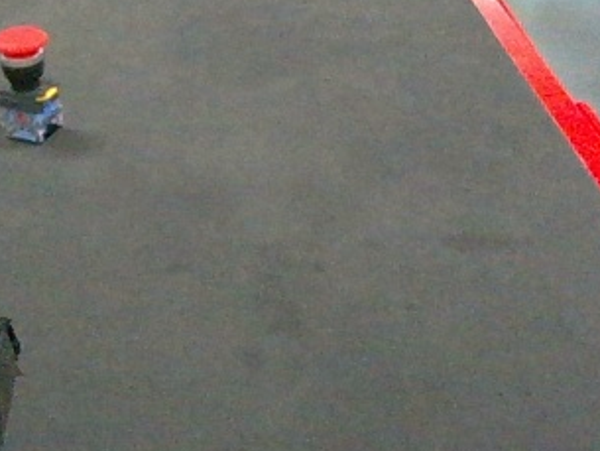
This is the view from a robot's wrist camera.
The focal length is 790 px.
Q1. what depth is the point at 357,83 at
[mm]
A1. 690

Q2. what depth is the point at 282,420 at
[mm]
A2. 379

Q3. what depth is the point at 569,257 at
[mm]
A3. 490

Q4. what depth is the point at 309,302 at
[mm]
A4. 445

